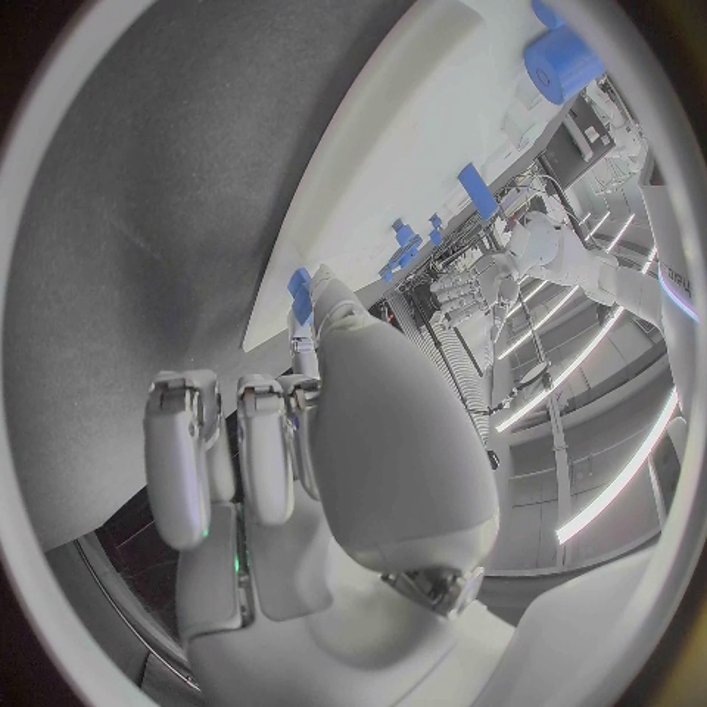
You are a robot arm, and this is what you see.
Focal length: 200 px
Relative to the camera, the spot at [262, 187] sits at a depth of 6.4 cm.
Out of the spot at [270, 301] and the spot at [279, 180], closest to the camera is the spot at [279, 180].
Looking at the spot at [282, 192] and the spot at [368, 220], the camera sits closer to the spot at [282, 192].
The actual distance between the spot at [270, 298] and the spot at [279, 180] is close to 7.5 cm.
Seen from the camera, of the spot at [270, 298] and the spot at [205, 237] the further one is the spot at [270, 298].
